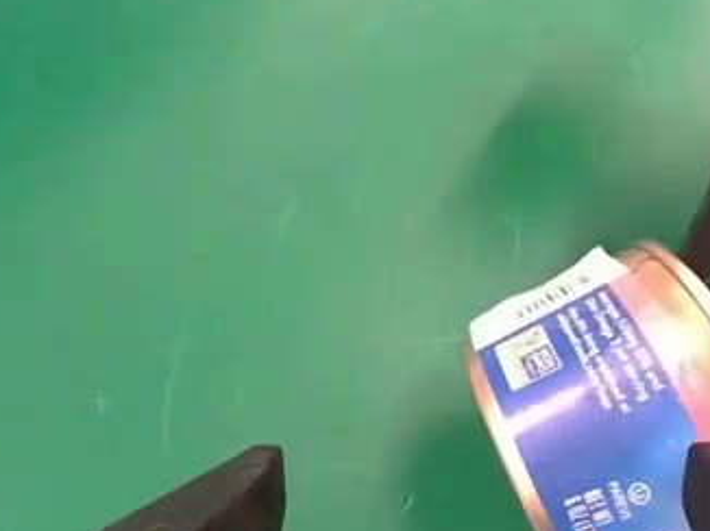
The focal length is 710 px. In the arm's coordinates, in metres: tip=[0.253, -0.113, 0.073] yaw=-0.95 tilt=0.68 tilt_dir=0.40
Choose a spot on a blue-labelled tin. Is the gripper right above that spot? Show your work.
Blue-labelled tin: pixel (637, 475)
Where the gripper would land: (412, 516)
Gap right in the picture ≈ 0.024 m
Gap up in the picture ≈ 0.000 m
Picture right, in the arm's axes = (cos(yaw), sin(yaw)) = (cos(-0.95), sin(-0.95)) = (0.582, -0.813)
Picture up, in the arm's axes = (-sin(yaw), cos(yaw)) = (0.813, 0.582)
Move = gap right * picture right + gap up * picture up = 0.024 * (0.582, -0.813) + 0.000 * (0.813, 0.582) = (0.014, -0.020) m
Goal = tip + move = (0.253, -0.113) + (0.014, -0.020) = (0.267, -0.133) m
Length of the move = sqrt(0.014^2 + (-0.020)^2) = 0.024 m
Lined up (within 0.02 m)? 0.024 >= 0.02, so no
